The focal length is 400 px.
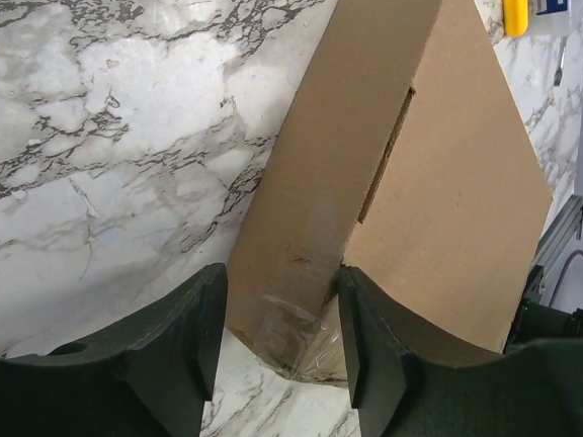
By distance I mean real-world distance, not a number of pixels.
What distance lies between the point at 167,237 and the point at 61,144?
2.09 inches

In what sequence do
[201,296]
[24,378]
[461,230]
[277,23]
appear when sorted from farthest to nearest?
[461,230] > [277,23] > [201,296] > [24,378]

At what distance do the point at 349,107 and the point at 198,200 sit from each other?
0.077m

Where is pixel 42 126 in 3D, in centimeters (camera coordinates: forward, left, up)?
(13.0, 8.1, 3.0)

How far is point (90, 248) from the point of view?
0.147 metres

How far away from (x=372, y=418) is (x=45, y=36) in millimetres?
145

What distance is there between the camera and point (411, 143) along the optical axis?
0.538 feet

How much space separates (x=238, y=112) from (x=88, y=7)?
6.8 cm

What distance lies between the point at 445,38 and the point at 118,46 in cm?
13.0

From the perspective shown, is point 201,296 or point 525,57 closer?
point 201,296

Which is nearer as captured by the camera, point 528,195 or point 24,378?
point 24,378

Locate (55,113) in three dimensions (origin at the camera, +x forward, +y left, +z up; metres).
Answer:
(0.132, 0.078, 0.035)

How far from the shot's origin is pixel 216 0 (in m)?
0.163

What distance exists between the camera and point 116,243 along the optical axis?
0.154m

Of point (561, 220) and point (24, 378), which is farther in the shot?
point (561, 220)

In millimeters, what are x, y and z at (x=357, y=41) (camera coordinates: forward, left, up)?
(184, -31, 82)

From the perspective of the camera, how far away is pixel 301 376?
0.486ft

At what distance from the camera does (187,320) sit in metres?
0.097

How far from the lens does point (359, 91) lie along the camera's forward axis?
17.1cm

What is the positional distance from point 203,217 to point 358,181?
0.071m

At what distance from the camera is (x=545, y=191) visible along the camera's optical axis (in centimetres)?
31.0

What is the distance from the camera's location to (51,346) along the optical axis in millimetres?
144

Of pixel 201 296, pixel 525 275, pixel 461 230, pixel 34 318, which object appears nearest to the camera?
pixel 201 296
